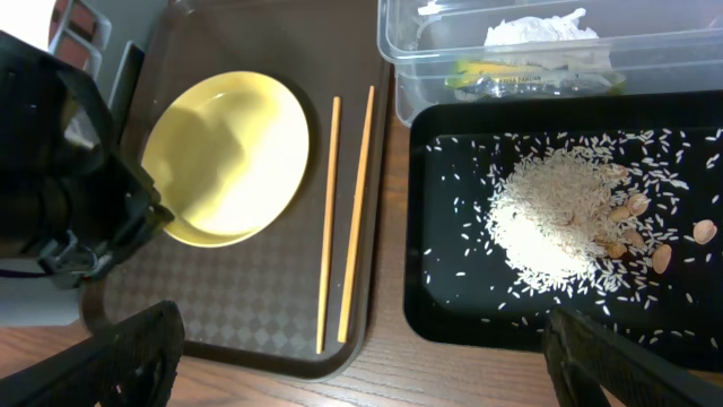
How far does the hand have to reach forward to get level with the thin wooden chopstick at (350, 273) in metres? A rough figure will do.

~0.19 metres

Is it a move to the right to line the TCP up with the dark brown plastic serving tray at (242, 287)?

no

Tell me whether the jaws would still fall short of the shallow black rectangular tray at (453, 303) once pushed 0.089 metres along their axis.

yes

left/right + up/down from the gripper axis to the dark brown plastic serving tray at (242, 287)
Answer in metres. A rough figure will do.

0.11 metres left; 0.15 metres down

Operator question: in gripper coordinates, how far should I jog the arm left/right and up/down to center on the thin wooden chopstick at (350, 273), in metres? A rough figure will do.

0.01 metres left; 0.12 metres down

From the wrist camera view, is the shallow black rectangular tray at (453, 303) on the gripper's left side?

no

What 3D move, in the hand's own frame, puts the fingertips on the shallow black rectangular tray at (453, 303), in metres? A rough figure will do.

0.08 metres right; 0.13 metres down; 0.16 metres forward

